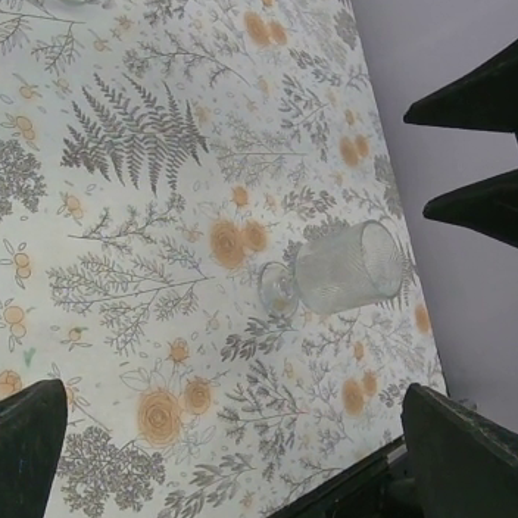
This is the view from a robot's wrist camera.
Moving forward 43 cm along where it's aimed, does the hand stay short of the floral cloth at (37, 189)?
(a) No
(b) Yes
(a)

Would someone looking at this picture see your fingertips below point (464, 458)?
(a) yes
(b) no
(b)

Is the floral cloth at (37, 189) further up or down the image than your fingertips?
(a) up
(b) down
(a)

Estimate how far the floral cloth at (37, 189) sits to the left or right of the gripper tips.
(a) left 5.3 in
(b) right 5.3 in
(a)

